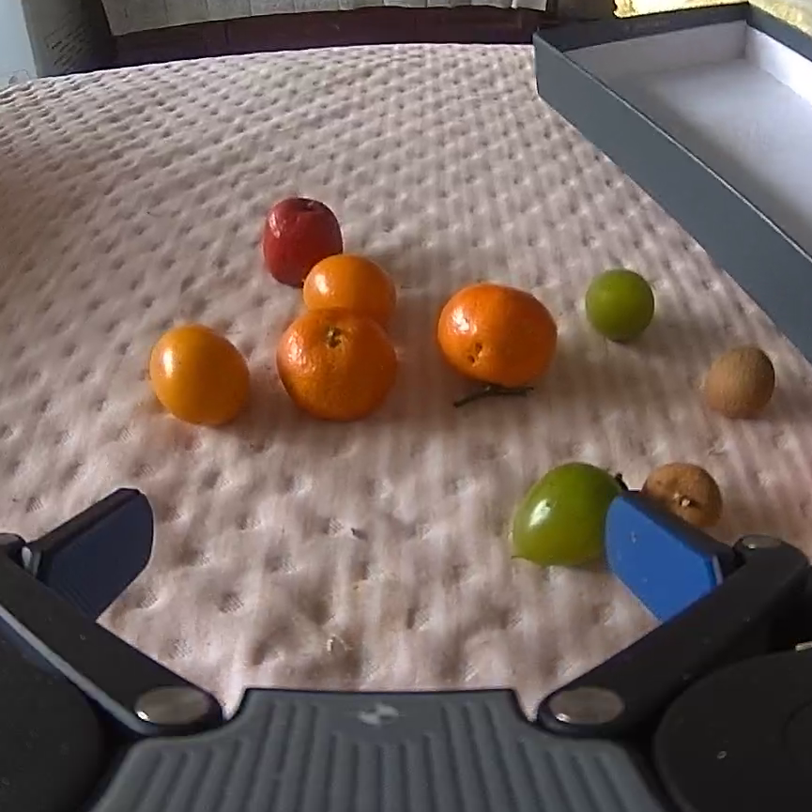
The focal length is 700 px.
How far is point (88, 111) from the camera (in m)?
0.474
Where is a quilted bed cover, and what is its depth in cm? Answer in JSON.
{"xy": [26, 269], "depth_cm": 31.4}
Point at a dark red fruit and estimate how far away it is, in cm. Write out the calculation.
Location: (301, 238)
Edges: (264, 266), (330, 208)
Size in pixels = sqrt((330 - 264)^2 + (266 - 208)^2) = 88 px
Real size: about 3.6 cm
Distance from the camera = focal length * real size / size in pixels = 700 * 3.6 / 88 = 28.6 cm
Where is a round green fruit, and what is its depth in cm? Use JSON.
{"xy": [619, 305], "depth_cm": 24.4}
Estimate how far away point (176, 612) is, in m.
0.175
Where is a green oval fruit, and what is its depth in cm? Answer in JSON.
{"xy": [560, 513], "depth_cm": 17.4}
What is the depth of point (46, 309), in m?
0.287
